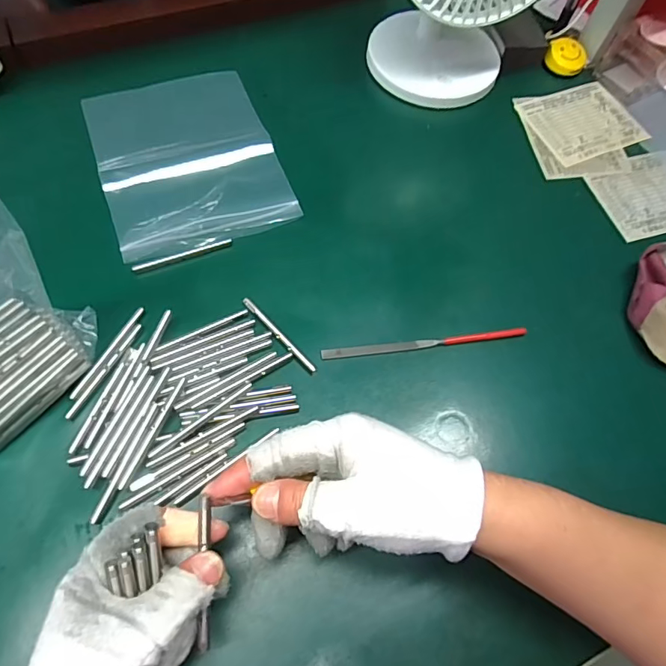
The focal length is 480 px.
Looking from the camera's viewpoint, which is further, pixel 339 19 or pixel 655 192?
pixel 339 19

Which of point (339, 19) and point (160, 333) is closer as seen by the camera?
point (160, 333)

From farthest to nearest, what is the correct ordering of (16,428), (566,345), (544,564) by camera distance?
(566,345) > (16,428) > (544,564)

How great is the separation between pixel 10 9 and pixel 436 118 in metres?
0.428

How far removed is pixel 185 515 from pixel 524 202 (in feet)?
1.255

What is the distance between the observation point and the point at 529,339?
37.6 centimetres

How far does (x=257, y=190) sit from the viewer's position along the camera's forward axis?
1.362 feet

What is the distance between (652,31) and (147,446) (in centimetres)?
60.0

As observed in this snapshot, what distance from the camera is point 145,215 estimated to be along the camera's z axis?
0.395 metres

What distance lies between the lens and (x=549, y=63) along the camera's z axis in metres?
0.516

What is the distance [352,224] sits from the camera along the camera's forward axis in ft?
1.376

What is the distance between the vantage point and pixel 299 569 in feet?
0.965

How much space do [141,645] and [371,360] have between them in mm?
221

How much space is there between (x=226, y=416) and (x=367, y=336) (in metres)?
0.120

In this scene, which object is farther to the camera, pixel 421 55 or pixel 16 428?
pixel 421 55

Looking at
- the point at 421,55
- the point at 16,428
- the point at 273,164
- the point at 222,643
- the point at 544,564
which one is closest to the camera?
the point at 544,564

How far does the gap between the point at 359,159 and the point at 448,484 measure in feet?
1.077

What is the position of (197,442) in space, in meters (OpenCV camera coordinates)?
(-0.089, 0.072, 0.316)

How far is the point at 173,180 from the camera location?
0.415 m

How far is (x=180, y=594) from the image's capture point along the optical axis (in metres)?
0.223

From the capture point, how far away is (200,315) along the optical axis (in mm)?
370

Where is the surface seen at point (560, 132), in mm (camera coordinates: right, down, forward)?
(228, -201, 484)

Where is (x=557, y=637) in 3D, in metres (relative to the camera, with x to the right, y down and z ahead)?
(0.131, 0.178, 0.282)
